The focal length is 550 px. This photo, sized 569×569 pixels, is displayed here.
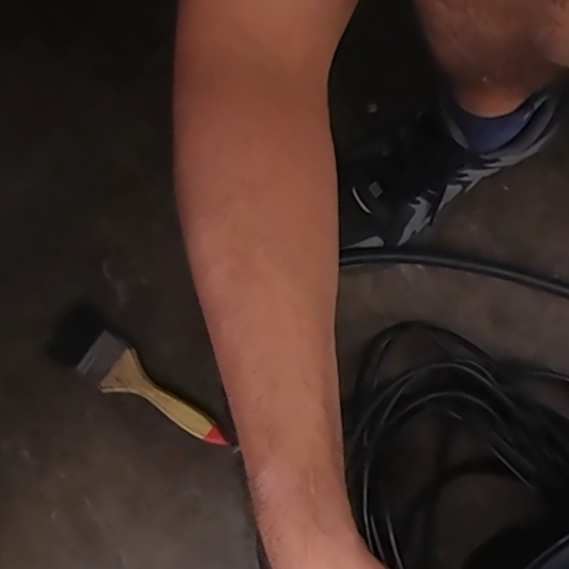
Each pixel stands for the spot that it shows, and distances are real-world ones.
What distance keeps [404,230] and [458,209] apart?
3.17 inches

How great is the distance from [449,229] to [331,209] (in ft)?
0.956

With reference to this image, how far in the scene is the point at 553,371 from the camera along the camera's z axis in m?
0.500

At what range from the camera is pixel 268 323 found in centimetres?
23.8

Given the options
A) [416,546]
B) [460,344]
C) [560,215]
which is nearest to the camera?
[416,546]

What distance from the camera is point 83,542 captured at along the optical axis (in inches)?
18.38

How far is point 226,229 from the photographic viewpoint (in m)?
0.241

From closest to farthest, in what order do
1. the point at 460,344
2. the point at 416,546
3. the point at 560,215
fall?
the point at 416,546 < the point at 460,344 < the point at 560,215

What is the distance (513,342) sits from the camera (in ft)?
1.691

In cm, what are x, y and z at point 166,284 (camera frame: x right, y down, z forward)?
(-11.8, 0.0, 55.2)

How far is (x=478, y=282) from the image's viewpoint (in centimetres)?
53.5

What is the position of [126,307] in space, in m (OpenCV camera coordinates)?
(-0.158, 0.023, 0.553)

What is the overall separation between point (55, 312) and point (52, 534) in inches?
8.01

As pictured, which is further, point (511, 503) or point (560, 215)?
point (560, 215)

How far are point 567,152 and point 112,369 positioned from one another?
50.9 centimetres

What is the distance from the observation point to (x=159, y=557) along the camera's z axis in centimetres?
46.2

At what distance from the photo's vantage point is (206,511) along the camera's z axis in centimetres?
46.9

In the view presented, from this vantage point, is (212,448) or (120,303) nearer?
(212,448)

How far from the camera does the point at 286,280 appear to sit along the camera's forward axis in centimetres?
24.5

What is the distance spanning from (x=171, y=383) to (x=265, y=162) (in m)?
0.320

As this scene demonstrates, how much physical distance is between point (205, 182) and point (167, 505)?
338mm

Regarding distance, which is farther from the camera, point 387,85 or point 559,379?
point 387,85

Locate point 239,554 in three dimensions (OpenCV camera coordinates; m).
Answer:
(-0.038, 0.226, 0.460)
